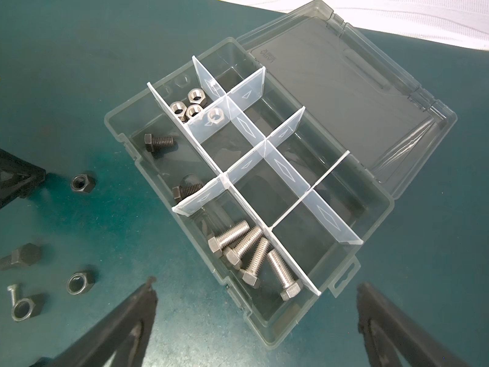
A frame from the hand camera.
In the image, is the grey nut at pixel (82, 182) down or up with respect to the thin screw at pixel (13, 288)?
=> up
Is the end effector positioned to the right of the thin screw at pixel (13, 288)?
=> Yes
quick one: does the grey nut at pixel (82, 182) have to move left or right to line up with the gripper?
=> right
